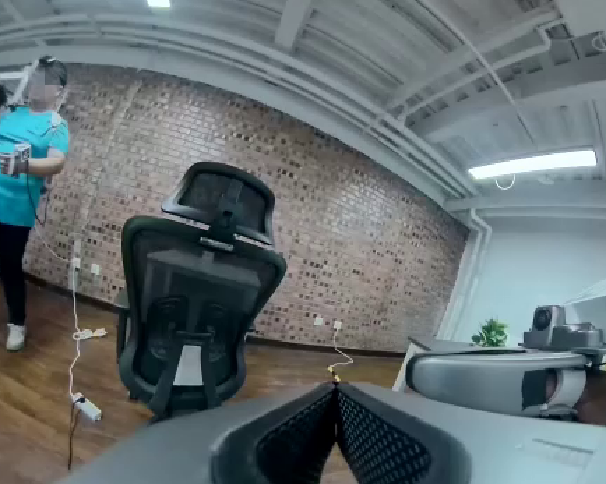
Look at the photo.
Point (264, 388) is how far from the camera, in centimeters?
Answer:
139.4 centimeters
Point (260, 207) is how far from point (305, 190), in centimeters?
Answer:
160.7 centimeters
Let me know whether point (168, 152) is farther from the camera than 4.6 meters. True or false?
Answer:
false
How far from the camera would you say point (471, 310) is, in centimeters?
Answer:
239.3 centimeters
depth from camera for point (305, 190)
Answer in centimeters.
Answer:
225.0 centimeters
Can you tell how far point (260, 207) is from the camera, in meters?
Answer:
0.710 meters
